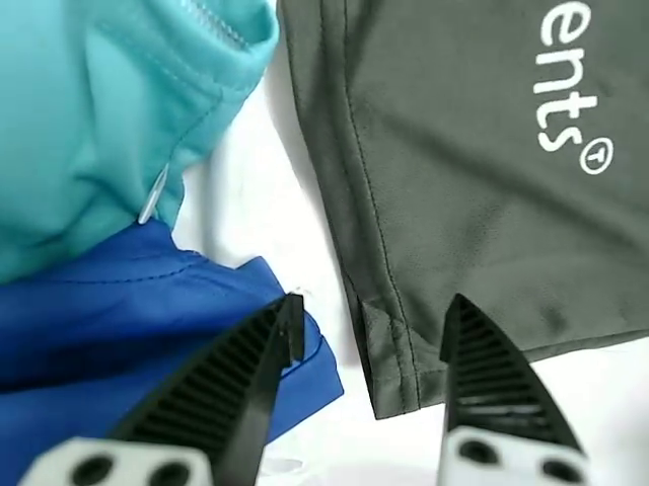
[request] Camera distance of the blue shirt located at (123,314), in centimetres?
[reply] 13.7 centimetres.
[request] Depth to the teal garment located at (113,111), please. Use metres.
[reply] 0.123 metres.
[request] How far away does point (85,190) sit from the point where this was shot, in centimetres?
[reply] 13.2 centimetres.
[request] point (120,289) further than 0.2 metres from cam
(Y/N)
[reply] N.
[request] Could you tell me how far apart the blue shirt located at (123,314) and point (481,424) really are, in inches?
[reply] 4.1 inches.
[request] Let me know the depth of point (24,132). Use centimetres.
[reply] 11.9 centimetres.
